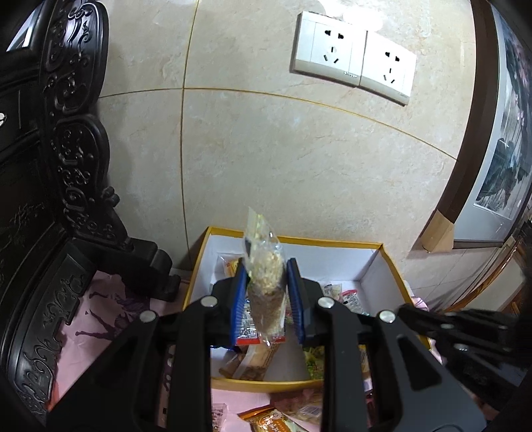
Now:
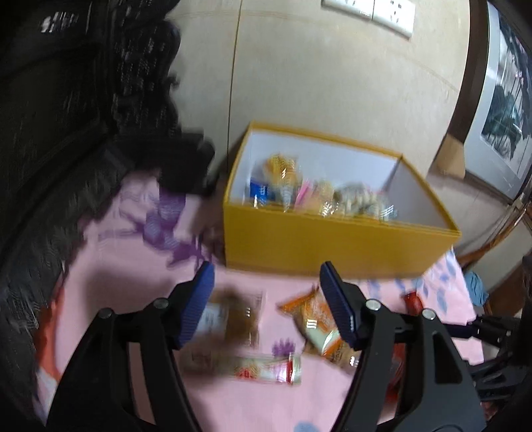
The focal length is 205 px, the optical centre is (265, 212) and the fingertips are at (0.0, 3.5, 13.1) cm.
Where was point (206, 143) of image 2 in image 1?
[161, 252]
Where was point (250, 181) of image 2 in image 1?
[213, 282]
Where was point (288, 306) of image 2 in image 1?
[246, 419]
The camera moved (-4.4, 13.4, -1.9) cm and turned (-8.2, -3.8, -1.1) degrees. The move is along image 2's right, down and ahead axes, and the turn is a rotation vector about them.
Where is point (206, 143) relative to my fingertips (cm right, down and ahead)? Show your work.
In image 1: (161, 252)
Lens distortion: too large to triangulate
Depth: about 31.0 cm
Right of the camera: about -9.6 cm
Down from the camera: about -11.2 cm
From the fingertips = (right, down, depth) - fingertips = (-9.6, -11.2, 31.0) - (0.0, 3.5, 13.1) = (-9.6, -14.7, 17.9) cm
Is that point where the fingertips would close? no
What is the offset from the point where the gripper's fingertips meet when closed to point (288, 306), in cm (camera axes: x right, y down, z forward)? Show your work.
In image 1: (246, 419)
Lens distortion: too large to triangulate
Depth: about 22.3 cm
Right of the camera: about 2.8 cm
Down from the camera: about 11.3 cm
From the fingertips = (right, down, depth) - fingertips = (2.8, 11.3, 22.3) - (0.0, 3.5, 13.1) = (2.8, 7.8, 9.2) cm
Is that point where the fingertips would close? no
